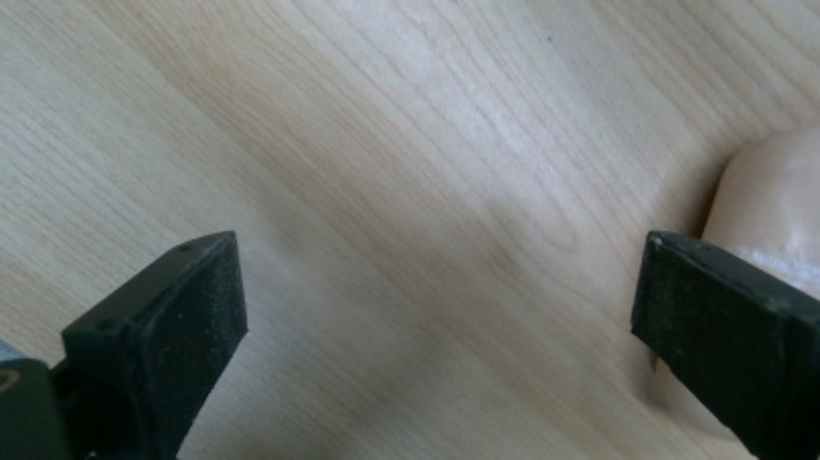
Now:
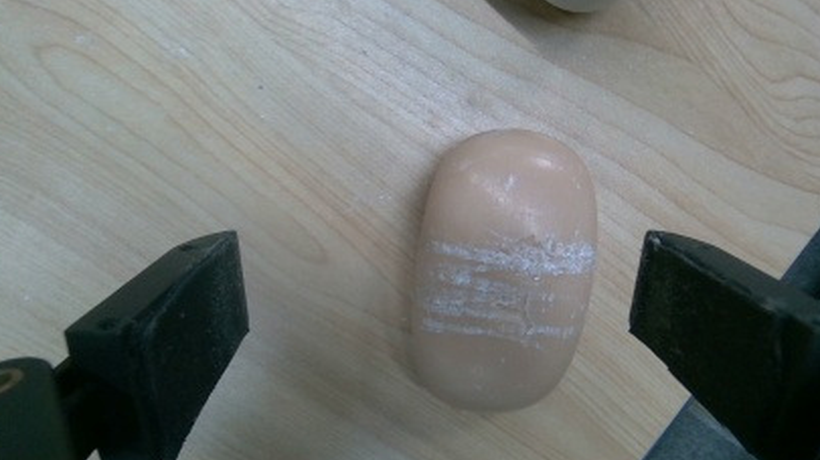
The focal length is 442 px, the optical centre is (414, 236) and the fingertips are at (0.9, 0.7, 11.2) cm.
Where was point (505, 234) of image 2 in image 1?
out of view
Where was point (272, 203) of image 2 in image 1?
[532, 175]
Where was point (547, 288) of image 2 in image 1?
out of view
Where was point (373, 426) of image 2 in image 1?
[581, 437]
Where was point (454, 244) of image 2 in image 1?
[769, 253]
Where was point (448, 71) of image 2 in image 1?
[751, 50]
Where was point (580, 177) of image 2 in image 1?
out of view
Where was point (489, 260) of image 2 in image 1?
[807, 277]
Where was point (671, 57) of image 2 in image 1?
out of view
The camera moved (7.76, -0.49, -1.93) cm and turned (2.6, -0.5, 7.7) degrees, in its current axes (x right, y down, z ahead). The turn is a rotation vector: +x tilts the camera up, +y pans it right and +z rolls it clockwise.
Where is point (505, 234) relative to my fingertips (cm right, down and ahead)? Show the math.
Match in image 1: out of view, so can't triangulate
Estimated depth ~ 13.1 cm
Right of the camera = (x - centre x) * depth / focal length = (505 - 414) * 13.1 / 442 = 2.7 cm
Down from the camera = (y - centre y) * depth / focal length = (234 - 236) * 13.1 / 442 = -0.1 cm
From the fingertips = (right, down, depth) - fingertips = (2.7, -0.1, 13.1) - (0.9, 0.7, 11.2) = (1.8, -0.8, 1.9) cm
Would the fingertips close on that exact spot? no
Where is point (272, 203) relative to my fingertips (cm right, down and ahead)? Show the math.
Match in image 1: (532, 175)
Lens distortion: small
With the camera's turn undone = (532, 175) rotated by (-2.6, 0.5, -7.7) degrees = (528, 180)
Parallax in x = 528 - 272 = 256 px
Pixels from centre = 528 - 414 = 114 px
Depth = (focal length * move right - pixels from centre * move ahead) / parallax = (442 * 7.76 - 114 * (-1.93)) / 256 = (3429.92 - (-220.02)) / 256 = 3649.94 / 256 = 14.3 cm
Right of the camera = (x - centre x) * depth / focal length = (272 - 414) * 14.3 / 442 = -4.6 cm
Down from the camera = (y - centre y) * depth / focal length = (203 - 236) * 14.3 / 442 = -1.1 cm
From the fingertips = (right, down, depth) - fingertips = (-4.6, -1.1, 14.3) - (0.9, 0.7, 11.2) = (-5.5, -1.8, 3.1) cm
Would the fingertips close on that exact spot? no
